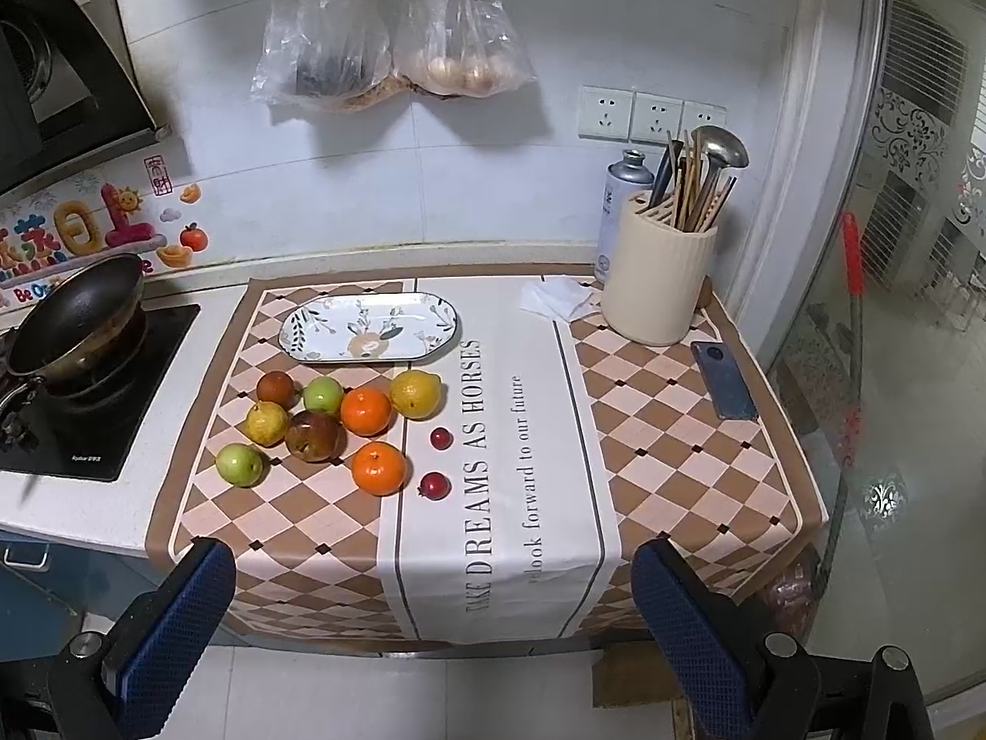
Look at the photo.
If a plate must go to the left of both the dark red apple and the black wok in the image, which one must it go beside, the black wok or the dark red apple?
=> the black wok
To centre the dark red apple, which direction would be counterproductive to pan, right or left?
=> right
